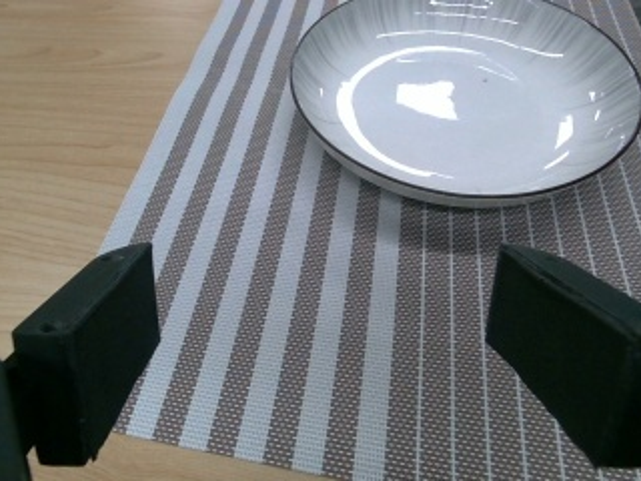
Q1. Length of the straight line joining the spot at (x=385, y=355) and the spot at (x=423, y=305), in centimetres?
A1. 3.0 centimetres.

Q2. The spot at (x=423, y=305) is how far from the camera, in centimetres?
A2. 20.0 centimetres.

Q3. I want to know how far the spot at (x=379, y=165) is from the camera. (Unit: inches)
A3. 9.4 inches.

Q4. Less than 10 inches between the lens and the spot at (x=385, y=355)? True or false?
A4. True.

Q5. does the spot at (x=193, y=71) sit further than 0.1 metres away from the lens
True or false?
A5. True.

